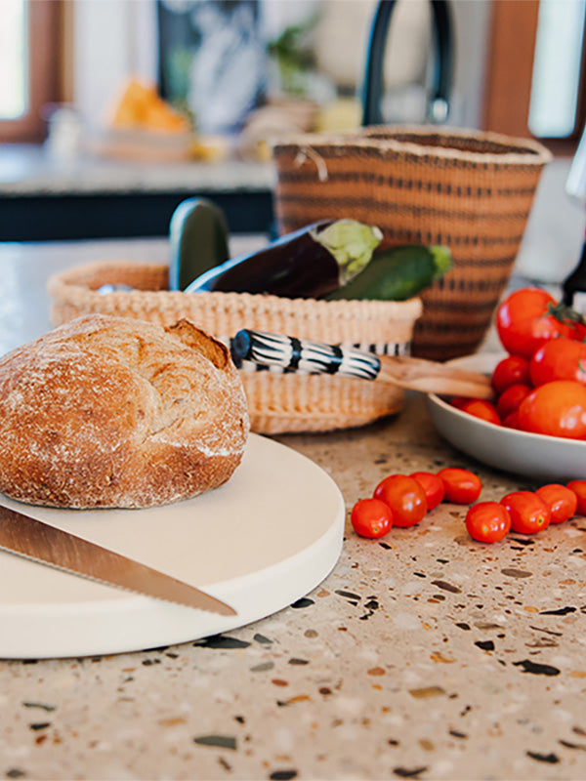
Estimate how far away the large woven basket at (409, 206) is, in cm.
109.9
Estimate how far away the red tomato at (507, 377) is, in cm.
88.6
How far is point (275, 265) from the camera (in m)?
0.888
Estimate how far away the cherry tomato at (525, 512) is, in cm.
68.8
